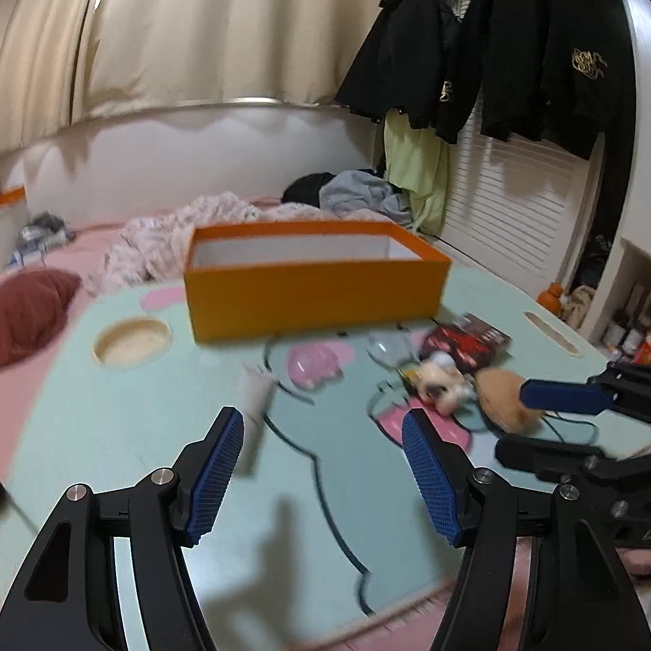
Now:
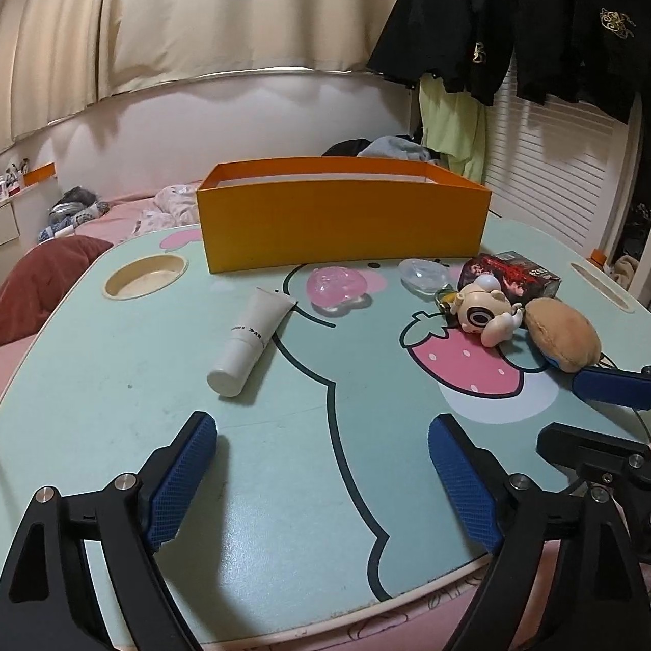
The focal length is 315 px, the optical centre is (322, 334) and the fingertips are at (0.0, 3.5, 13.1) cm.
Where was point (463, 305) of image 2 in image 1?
[421, 382]
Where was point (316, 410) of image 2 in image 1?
[304, 481]
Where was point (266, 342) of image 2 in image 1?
[257, 421]
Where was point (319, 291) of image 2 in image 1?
[298, 369]
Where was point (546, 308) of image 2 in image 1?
[493, 381]
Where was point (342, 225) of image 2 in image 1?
[315, 300]
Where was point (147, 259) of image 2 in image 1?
[131, 321]
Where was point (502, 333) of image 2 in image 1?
[454, 404]
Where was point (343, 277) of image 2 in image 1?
[318, 355]
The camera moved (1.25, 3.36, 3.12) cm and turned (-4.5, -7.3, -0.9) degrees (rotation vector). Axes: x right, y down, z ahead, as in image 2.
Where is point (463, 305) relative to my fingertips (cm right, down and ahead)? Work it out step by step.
Same point in image 1: (421, 382)
Lens distortion: too large to triangulate
Depth ≈ 16.1 cm
Right of the camera ≈ 7.8 cm
Down from the camera ≈ -1.6 cm
Offset = (right, down, depth) - fingertips = (7.8, -1.6, 16.1) - (0.0, 3.5, 13.1) = (7.8, -5.1, 3.0) cm
Between the fingers? no
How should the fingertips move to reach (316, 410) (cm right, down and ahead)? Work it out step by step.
Same point in image 1: (304, 481)
Lens distortion: too large to triangulate
Depth ≈ 13.2 cm
Right of the camera = (x - centre x) * depth / focal length = (316 - 322) * 13.2 / 315 = -0.3 cm
Down from the camera = (y - centre y) * depth / focal length = (410 - 334) * 13.2 / 315 = 3.2 cm
Offset = (right, down, depth) - fingertips = (-0.3, 3.2, 13.2) - (0.0, 3.5, 13.1) = (-0.3, -0.3, 0.1) cm
Between the fingers? yes
